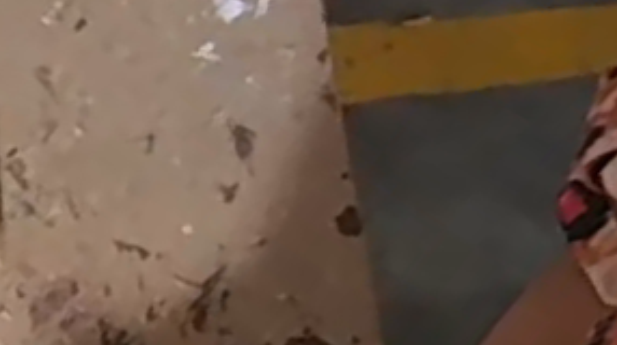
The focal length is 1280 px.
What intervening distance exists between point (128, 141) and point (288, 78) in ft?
0.315

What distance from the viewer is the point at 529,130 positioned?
1.629 metres

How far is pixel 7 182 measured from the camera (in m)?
0.681

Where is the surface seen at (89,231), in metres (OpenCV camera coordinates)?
(-0.115, 0.031, 0.665)

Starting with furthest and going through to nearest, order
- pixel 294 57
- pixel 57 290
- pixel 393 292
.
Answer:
1. pixel 393 292
2. pixel 294 57
3. pixel 57 290

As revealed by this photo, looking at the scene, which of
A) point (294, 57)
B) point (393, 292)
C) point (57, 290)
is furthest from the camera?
point (393, 292)

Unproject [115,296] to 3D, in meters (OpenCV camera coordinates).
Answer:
(-0.099, 0.064, 0.651)

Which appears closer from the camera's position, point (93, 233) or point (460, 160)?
point (93, 233)

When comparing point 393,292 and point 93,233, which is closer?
point 93,233

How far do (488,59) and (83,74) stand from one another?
1075 millimetres

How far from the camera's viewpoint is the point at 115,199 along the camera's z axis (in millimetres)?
673

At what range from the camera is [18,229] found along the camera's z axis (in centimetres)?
66.8

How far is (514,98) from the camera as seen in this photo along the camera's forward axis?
5.414 feet

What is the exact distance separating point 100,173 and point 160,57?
0.268 ft

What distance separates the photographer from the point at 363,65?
1714mm

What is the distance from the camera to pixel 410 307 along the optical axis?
149.8cm

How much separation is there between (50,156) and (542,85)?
42.96 inches

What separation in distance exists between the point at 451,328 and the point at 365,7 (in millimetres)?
618

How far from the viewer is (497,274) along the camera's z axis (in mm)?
1570

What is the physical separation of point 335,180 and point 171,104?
0.101 m

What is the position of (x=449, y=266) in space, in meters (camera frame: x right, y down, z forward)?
(0.169, 0.113, 1.561)

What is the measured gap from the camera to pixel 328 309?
656 mm
